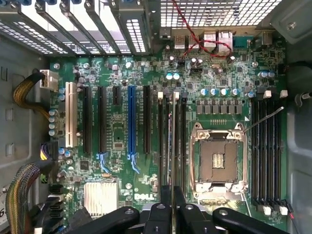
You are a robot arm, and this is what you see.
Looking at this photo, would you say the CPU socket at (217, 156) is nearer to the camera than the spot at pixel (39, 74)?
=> No
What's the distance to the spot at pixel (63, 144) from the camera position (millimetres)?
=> 261 mm
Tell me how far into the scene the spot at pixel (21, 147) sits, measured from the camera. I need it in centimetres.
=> 22 cm
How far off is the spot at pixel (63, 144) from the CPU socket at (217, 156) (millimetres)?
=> 211 mm
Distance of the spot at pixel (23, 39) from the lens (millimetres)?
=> 205 mm
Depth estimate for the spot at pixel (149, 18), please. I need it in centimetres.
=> 19 cm
